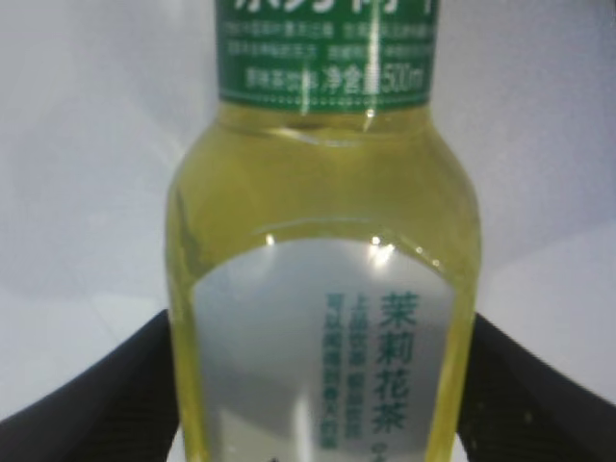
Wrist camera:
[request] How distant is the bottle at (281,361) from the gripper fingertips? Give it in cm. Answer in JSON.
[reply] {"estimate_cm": 4.3}
